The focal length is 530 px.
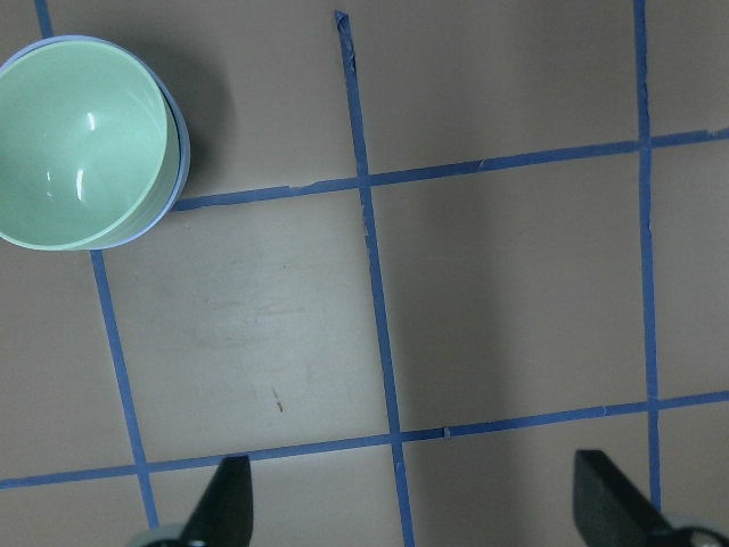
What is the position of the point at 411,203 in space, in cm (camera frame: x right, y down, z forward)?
(3.2, -5.8, 45.3)

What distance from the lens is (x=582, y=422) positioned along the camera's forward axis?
497 millimetres

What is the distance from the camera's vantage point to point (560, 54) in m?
0.427

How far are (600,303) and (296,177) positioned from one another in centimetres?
29.0

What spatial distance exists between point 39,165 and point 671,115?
1.669 ft

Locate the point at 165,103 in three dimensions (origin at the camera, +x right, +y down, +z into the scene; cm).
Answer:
(-14.7, -12.0, 37.7)

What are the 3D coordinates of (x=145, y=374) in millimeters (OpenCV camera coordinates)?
(-206, 92, 481)

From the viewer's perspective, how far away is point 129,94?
1.345 feet

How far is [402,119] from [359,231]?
100 millimetres

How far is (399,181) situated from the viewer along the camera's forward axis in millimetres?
449

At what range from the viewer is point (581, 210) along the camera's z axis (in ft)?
1.497

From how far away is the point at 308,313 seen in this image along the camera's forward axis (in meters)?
0.472

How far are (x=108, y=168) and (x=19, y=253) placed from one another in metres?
0.112

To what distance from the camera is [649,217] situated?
458 millimetres

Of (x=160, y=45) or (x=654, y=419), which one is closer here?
(x=160, y=45)

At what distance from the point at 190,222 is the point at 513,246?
0.278 meters

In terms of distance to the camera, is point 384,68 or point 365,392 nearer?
point 384,68

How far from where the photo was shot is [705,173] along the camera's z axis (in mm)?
448

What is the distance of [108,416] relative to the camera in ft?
1.602

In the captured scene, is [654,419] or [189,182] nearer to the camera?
[189,182]

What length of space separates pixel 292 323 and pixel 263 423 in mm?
100
